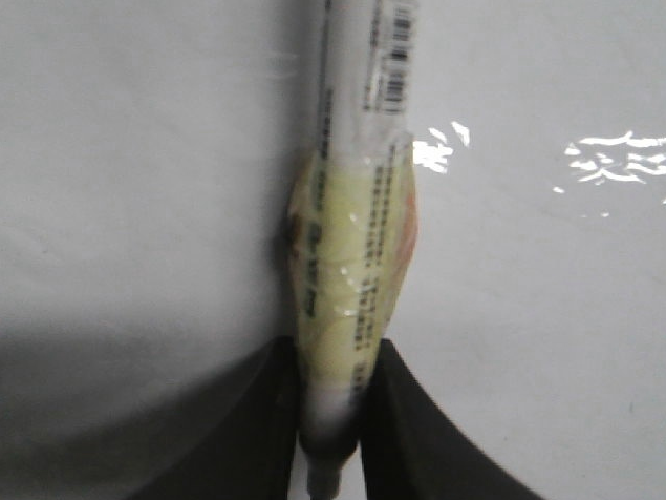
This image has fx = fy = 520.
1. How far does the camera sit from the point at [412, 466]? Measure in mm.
The point at [412, 466] sits about 70mm away.
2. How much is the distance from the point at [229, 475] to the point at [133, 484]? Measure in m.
Roughly 0.08m in a straight line.
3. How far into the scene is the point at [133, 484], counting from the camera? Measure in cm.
Somewhere near 13cm.
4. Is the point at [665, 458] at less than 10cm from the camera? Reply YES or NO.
NO
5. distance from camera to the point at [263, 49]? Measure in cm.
That's 10cm.
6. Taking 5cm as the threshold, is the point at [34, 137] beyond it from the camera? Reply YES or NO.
YES
